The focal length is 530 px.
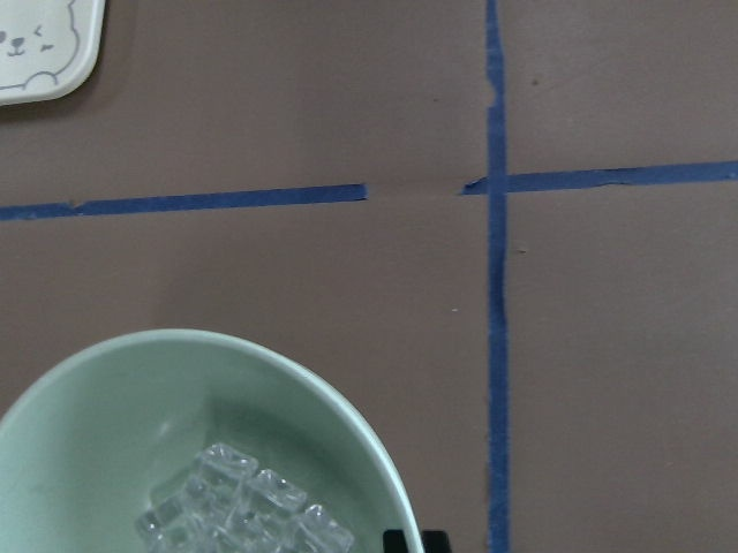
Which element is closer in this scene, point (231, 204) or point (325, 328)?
point (325, 328)

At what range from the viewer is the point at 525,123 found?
29.4cm

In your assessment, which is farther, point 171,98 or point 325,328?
point 171,98

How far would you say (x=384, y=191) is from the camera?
0.304 meters

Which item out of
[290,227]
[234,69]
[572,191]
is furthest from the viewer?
[234,69]

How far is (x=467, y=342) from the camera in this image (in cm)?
28.0

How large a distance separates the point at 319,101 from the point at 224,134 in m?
0.064

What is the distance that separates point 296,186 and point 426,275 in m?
0.095

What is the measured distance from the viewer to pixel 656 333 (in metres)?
0.262

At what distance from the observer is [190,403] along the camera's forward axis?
199mm

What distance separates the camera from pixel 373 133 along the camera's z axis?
0.312 meters

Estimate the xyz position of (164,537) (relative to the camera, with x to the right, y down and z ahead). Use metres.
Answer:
(-0.079, 0.101, 0.204)

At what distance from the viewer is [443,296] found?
0.941 ft

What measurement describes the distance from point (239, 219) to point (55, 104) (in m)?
0.165

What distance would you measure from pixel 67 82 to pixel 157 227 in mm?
123

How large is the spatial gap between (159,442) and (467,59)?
25.5cm

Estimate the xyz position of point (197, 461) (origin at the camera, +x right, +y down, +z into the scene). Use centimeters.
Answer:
(-6.6, 7.2, 20.5)

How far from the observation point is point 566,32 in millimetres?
298

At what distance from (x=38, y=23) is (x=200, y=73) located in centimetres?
13.9

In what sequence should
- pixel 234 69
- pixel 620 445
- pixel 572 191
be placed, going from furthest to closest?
pixel 234 69
pixel 572 191
pixel 620 445

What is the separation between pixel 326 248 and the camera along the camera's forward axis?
1.002 feet

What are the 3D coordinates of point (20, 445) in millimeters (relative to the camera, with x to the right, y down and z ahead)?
(-120, 58, 182)

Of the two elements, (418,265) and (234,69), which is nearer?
(418,265)
